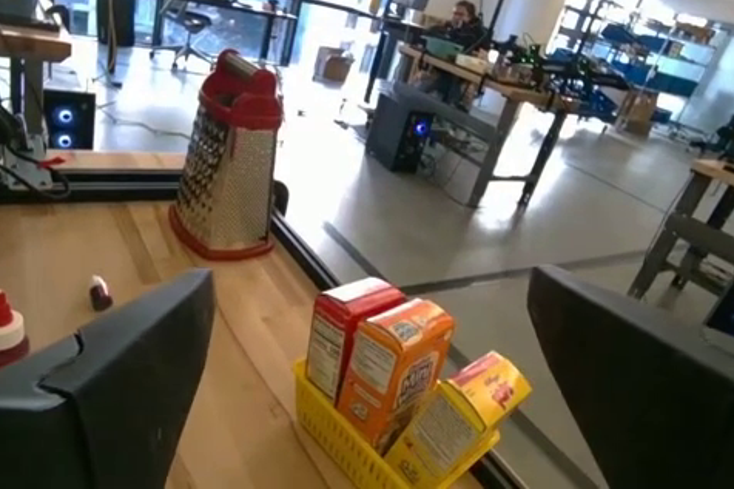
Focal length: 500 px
Which direction, right or left, would a camera pan that heads away from the red-labelled bottle at (2, 344)?
Right.

For a narrow frame that holds only half the photo, right or left, which half should go in so the red-labelled bottle at (2, 344) is included?
Left.

